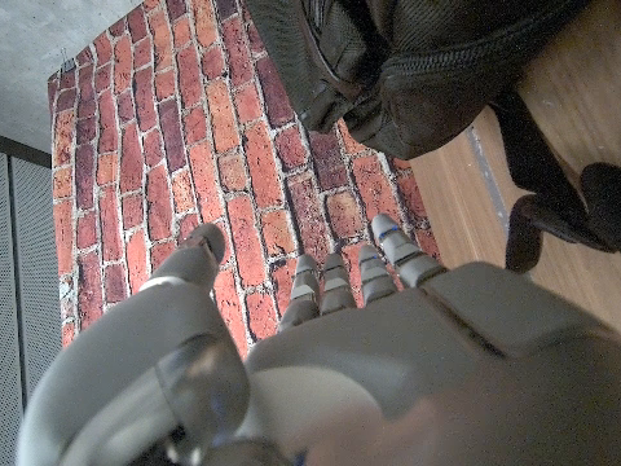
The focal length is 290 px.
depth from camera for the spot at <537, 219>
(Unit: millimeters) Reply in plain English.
Approximately 156 mm.
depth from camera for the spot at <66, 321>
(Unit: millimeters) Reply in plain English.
Approximately 626 mm.
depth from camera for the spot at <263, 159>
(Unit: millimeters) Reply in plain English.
Approximately 621 mm.
